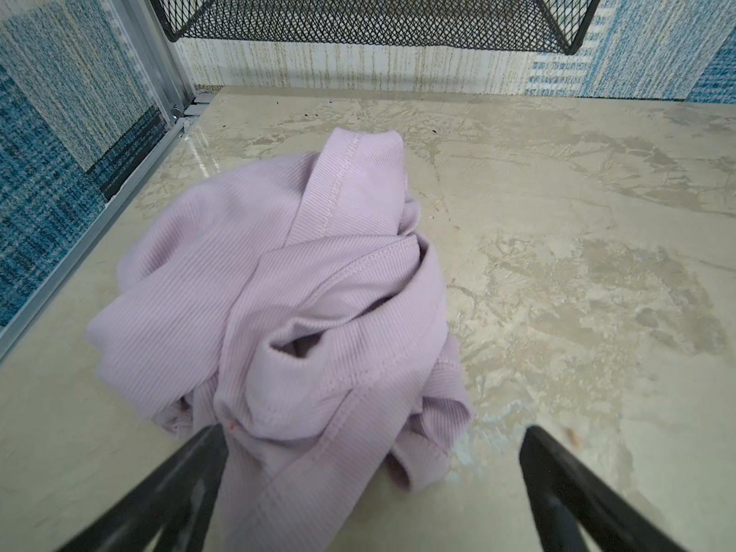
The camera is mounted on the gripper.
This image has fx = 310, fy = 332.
Q: Locate the cloth and estimate the distance from the camera (mm).
A: (290, 286), 144 mm
Q: what depth is the spot at (239, 230) at
Roughly is fine.
A: 142 mm
Q: Camera distance of the spot at (379, 51)? Roughly is fine.
A: 355 mm
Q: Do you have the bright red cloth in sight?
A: no
